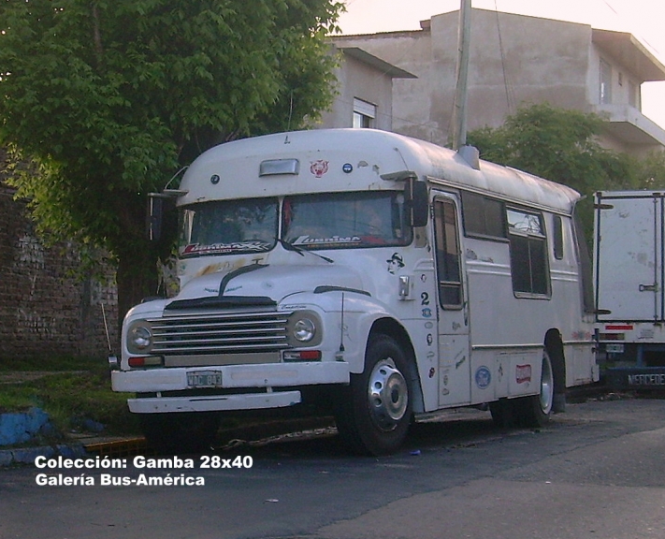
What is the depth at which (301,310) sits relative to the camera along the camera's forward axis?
9741 millimetres

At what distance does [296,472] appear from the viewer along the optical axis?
31.0ft

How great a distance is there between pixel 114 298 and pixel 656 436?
12694 mm

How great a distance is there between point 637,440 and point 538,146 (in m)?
17.2

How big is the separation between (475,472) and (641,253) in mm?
11259

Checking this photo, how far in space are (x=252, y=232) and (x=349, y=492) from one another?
3.65m

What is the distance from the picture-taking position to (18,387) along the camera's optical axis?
13.4m

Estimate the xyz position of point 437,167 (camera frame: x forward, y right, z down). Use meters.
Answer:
(11.61, 1.02, -0.99)

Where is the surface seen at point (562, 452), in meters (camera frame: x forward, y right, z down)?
(11.00, 2.13, 1.69)

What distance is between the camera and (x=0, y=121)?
13348 mm

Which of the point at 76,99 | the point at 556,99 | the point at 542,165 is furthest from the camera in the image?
the point at 556,99

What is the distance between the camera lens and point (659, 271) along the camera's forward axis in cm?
1973

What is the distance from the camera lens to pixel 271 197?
11.2 metres

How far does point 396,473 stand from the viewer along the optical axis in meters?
9.38

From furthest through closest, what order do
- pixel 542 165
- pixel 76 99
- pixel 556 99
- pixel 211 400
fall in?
pixel 556 99 > pixel 542 165 > pixel 76 99 > pixel 211 400

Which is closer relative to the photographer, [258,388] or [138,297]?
[258,388]

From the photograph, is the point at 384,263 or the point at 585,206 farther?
the point at 585,206

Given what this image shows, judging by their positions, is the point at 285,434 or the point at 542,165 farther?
the point at 542,165

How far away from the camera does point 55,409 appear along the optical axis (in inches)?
448

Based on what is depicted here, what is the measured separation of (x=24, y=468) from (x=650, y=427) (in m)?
7.40

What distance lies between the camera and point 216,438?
39.1 ft

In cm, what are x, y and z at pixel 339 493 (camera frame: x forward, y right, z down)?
(820, 5, 154)

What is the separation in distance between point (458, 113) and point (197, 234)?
840cm
